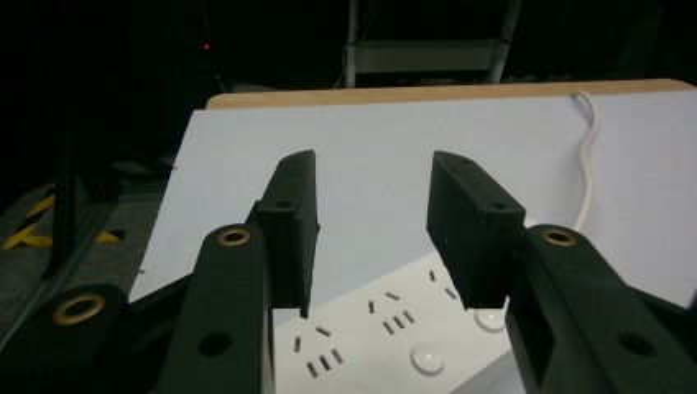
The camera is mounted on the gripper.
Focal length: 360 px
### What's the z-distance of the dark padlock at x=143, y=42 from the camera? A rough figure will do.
not in frame

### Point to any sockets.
x=395, y=316

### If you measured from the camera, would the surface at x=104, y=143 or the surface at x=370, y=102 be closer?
the surface at x=370, y=102

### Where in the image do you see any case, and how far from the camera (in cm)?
not in the image

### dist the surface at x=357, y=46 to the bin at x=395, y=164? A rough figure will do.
not in this picture

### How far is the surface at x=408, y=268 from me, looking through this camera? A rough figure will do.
roughly 21 cm

